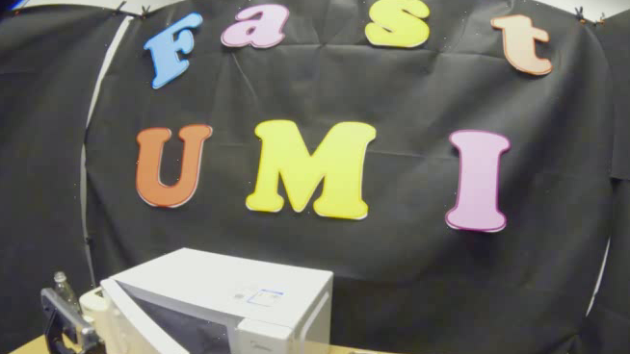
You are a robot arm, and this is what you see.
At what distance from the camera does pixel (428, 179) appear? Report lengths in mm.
786 millimeters.
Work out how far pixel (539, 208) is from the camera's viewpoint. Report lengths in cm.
Its depth is about 67 centimeters.
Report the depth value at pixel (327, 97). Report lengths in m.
Around 0.90 meters.
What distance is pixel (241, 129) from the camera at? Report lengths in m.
I'd say 0.95 meters.
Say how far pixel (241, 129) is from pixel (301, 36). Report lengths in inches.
I'd say 16 inches.
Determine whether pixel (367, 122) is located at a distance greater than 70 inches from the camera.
no
